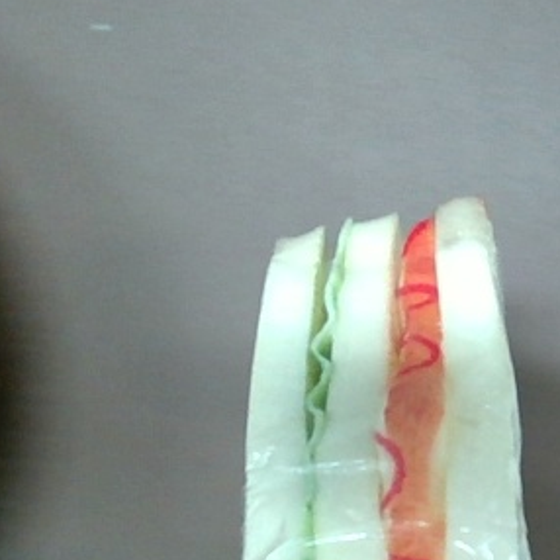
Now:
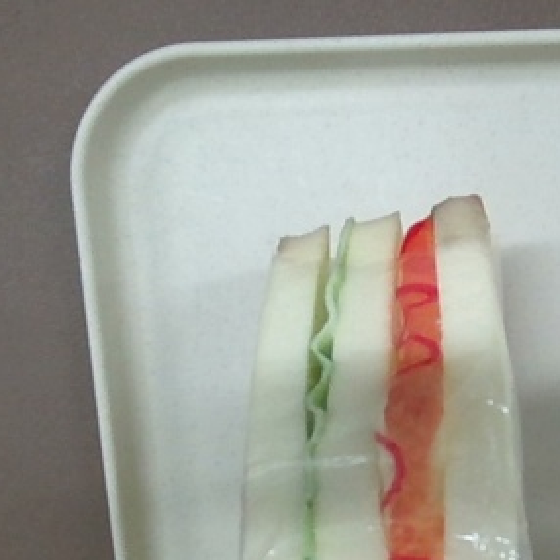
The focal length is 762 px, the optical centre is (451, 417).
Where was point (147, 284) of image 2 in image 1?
out of view
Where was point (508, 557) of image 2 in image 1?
moved
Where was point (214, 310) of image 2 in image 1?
out of view
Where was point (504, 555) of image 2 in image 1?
moved
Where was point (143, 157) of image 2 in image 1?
out of view
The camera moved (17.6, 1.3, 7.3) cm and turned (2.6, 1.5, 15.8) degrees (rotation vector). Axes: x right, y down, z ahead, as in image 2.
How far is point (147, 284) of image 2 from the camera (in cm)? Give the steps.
Same point in image 1: out of view, so can't triangulate
Depth by eye ~ 20.7 cm
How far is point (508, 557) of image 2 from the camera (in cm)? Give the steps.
Same point in image 1: it moved, so can't triangulate
Depth by eye ~ 12.8 cm
